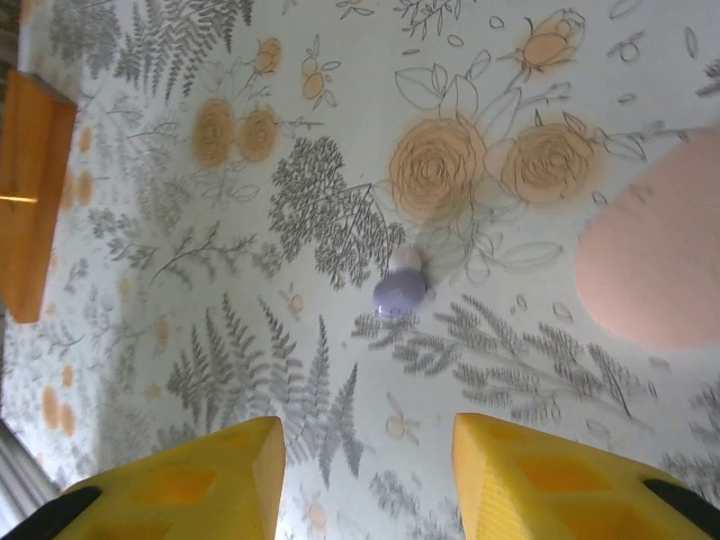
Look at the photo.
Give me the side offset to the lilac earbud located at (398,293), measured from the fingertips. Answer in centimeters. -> right: 1.2 centimeters
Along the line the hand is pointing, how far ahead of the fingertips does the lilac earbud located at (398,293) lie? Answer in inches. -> around 2.9 inches
